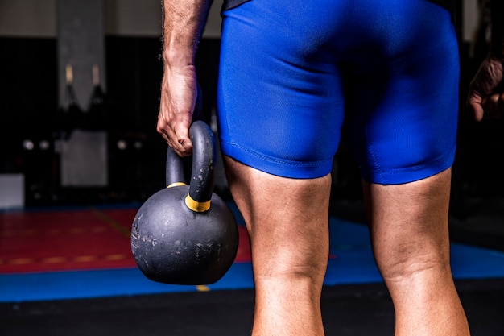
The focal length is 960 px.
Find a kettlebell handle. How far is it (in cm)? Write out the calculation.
Position in the image: (197, 169)
Edge pixels: (192, 210), (200, 120)
Size in the image = sqrt((200 - 192)^2 + (210 - 120)^2) = 90 px
Real size: about 14.0 cm
Depth = focal length * real size / size in the image = 960 * 14.0 / 90 = 149.3 cm
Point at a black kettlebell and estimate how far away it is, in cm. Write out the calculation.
Position in the image: (186, 222)
Edge pixels: (176, 284), (202, 121)
Size in the image = sqrt((202 - 176)^2 + (284 - 121)^2) = 165 px
Real size: about 25.9 cm
Depth = focal length * real size / size in the image = 960 * 25.9 / 165 = 150.7 cm
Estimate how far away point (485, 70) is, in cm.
174.2
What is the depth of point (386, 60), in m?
1.479
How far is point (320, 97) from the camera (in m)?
1.470
